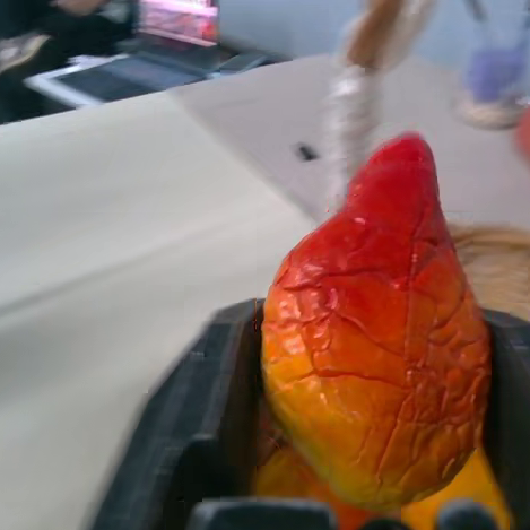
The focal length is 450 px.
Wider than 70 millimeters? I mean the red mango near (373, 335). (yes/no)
no

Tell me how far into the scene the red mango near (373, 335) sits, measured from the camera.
71 millimeters

